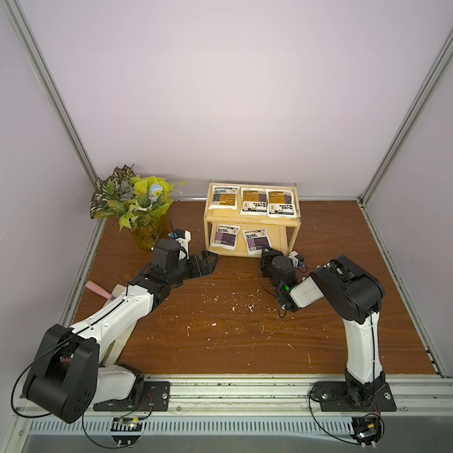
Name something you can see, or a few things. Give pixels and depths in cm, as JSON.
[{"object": "artificial green leafy plant", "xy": [128, 197], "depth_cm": 100.7}, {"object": "amber transparent plastic vase", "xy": [148, 231], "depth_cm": 107.9}]
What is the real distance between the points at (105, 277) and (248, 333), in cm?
54.8
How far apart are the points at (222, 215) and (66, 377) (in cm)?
60.1
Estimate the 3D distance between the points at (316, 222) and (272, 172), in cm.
28.4
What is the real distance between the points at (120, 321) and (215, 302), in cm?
45.6
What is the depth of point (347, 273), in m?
0.623
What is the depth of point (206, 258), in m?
0.765
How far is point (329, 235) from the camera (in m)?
1.118
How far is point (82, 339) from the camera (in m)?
0.451
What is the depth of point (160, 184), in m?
0.926
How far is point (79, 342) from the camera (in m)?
0.457
